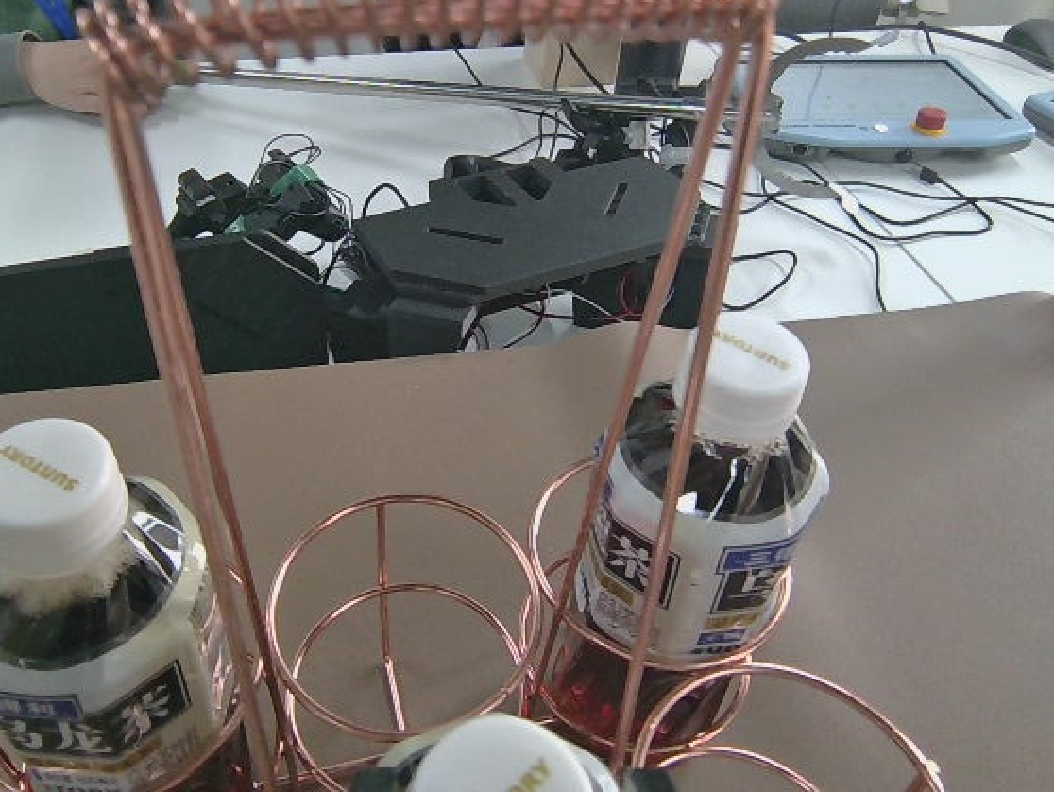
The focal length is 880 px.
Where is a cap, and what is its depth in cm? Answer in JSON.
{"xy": [44, 488], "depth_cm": 18.6}
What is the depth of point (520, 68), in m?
1.082
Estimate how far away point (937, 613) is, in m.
0.410
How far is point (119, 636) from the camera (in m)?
0.206
